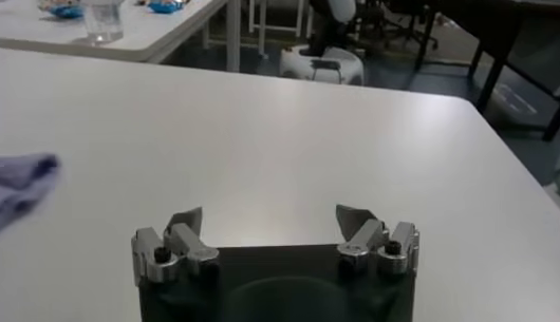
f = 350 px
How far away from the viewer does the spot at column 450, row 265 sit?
11.2 in
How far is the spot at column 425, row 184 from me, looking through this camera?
14.9 in
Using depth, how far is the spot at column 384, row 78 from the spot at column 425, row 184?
108.1 in
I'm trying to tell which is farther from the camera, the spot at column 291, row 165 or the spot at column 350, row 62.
the spot at column 350, row 62
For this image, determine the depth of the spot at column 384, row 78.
115.4 in
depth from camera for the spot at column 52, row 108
19.1 in
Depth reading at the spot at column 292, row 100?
21.3 in
